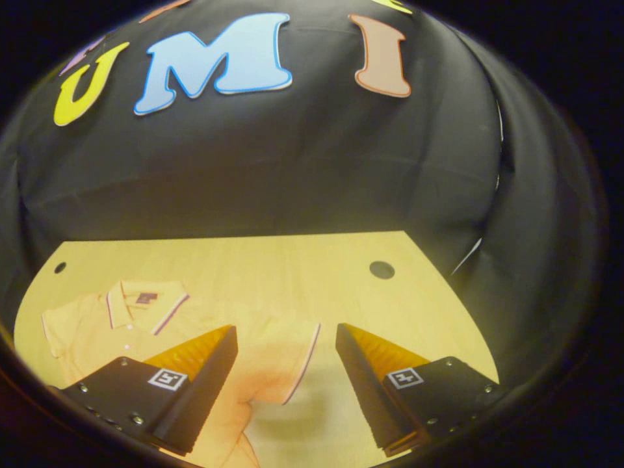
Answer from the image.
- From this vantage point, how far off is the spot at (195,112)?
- 12.7 inches
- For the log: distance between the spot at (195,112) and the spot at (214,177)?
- 7.2 inches
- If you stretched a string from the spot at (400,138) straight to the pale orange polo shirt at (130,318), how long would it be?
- 28.0 inches
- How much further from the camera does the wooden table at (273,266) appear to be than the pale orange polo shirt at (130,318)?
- 7.1 inches
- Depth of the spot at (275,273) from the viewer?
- 15.2 inches
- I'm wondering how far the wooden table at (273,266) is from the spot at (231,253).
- 4.2 inches
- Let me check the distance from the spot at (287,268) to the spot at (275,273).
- 1.2 inches
